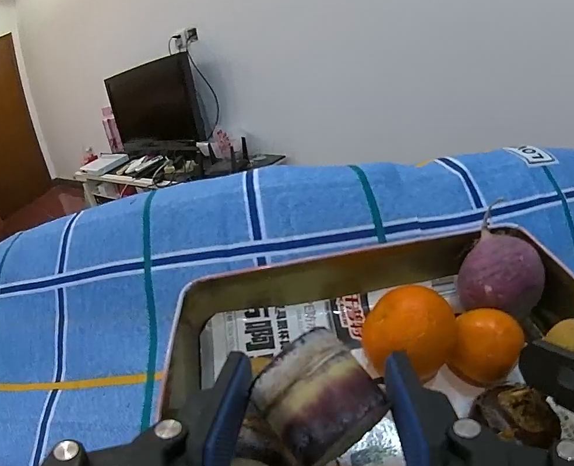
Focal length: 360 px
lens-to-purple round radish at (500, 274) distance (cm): 15.4
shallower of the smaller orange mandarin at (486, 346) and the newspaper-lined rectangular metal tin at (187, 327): smaller orange mandarin
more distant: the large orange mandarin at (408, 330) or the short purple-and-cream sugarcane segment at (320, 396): large orange mandarin
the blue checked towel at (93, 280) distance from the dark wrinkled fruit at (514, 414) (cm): 26.3
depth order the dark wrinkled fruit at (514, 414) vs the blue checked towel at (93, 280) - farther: blue checked towel
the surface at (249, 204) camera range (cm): 23.9
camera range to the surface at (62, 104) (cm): 267.9
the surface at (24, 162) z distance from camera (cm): 326.2
